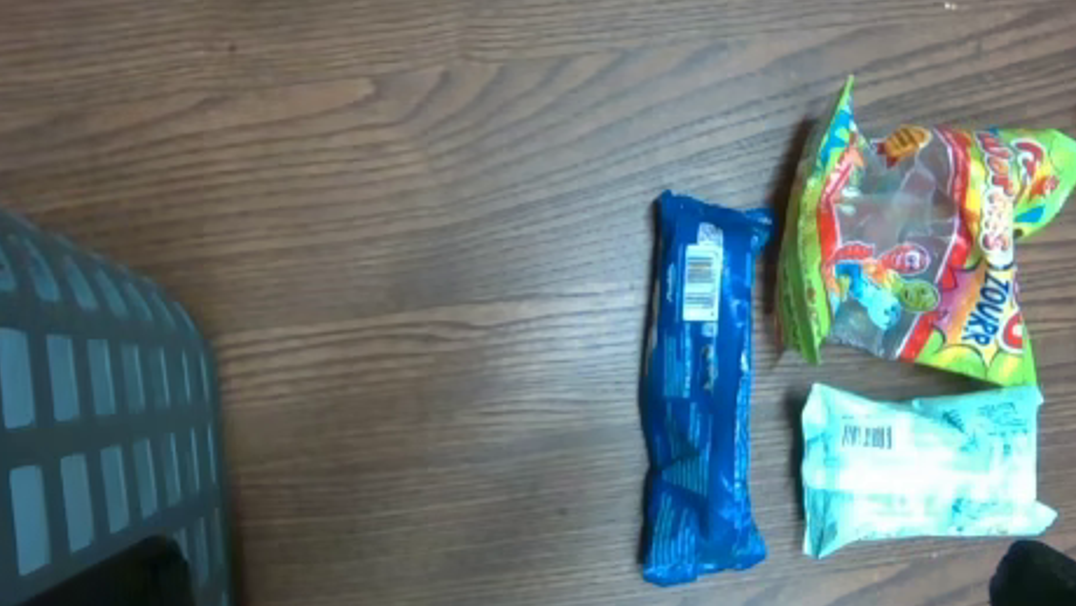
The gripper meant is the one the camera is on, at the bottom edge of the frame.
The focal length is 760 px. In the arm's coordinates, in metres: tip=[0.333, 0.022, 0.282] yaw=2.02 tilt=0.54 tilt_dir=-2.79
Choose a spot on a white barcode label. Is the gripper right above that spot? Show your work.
White barcode label: pixel (700, 256)
Where the gripper would land: (542, 428)
Gap right in the image: about 0.073 m
Gap up in the image: about 0.084 m
Image right, in the arm's axes = (cos(yaw), sin(yaw)) = (cos(2.02), sin(2.02)) = (-0.434, 0.901)
Image up, in the arm's axes = (-sin(yaw), cos(yaw)) = (-0.901, -0.434)
Move = gap right * image right + gap up * image up = 0.073 * (-0.434, 0.901) + 0.084 * (-0.901, -0.434) = (-0.107, 0.029) m
New position = tip + move = (0.333, 0.022) + (-0.107, 0.029) = (0.226, 0.051) m
Length of the move = sqrt((-0.107)^2 + 0.029^2) = 0.111 m
Lined up (within 0.02 m)? 0.111 >= 0.02, so no
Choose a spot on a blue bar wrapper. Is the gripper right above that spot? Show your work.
Blue bar wrapper: pixel (705, 541)
Where the gripper would land: (542, 428)
Gap right in the image: about 0.076 m
Gap up in the image: about -0.050 m
Image right, in the arm's axes = (cos(yaw), sin(yaw)) = (cos(2.02), sin(2.02)) = (-0.434, 0.901)
Image up, in the arm's axes = (-sin(yaw), cos(yaw)) = (-0.901, -0.434)
Move = gap right * image right + gap up * image up = 0.076 * (-0.434, 0.901) + (-0.050) * (-0.901, -0.434) = (0.012, 0.090) m
New position = tip + move = (0.333, 0.022) + (0.012, 0.090) = (0.345, 0.112) m
Length of the move = sqrt(0.012^2 + 0.090^2) = 0.091 m
Lined up (within 0.02 m)? 0.091 >= 0.02, so no
